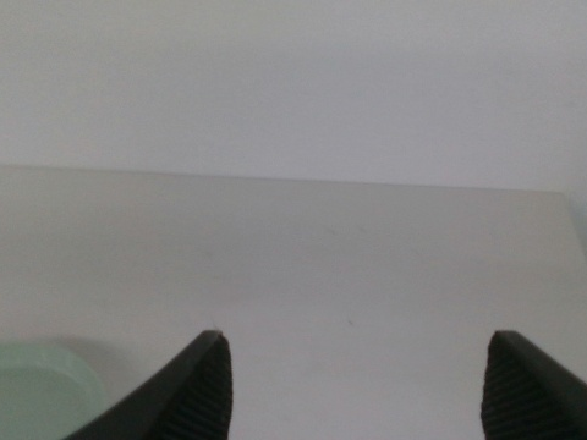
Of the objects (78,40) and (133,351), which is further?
(78,40)

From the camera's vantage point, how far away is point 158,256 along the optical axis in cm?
57.6

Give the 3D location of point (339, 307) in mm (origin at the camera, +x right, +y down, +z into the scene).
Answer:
(42, 81, 509)

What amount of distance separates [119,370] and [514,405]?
1.402 feet

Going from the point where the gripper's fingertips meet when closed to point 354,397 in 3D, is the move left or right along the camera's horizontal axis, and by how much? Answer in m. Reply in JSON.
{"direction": "right", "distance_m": 0.033}

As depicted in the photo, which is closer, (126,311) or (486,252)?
(126,311)

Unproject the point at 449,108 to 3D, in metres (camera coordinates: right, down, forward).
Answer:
(0.169, -0.122, 0.591)

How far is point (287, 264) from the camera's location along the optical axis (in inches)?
21.84

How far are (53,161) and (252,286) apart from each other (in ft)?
1.16

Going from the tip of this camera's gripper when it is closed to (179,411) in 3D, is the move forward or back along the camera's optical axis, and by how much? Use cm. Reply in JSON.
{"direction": "back", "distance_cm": 3.2}

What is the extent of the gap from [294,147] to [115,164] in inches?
9.10

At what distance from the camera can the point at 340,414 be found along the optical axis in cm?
42.8

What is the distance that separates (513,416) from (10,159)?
756 millimetres

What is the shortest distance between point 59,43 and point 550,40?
51.3 cm

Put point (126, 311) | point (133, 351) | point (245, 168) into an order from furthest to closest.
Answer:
point (245, 168) > point (126, 311) > point (133, 351)

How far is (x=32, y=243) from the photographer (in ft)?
1.94

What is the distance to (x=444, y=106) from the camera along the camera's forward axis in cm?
59.1

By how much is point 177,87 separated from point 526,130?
389mm

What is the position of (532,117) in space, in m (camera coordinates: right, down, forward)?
(0.258, -0.110, 0.583)

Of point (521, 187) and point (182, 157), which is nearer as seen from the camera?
point (521, 187)

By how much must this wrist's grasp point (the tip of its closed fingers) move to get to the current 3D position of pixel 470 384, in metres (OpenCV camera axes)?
(0.128, 0.102, 0.323)

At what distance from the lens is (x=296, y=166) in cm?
67.1

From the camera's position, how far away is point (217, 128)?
656mm

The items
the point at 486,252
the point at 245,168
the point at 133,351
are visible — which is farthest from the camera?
the point at 245,168

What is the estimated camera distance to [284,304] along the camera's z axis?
0.52m

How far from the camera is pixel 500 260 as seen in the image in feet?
1.79

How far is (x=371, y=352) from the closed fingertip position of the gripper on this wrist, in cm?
36.4
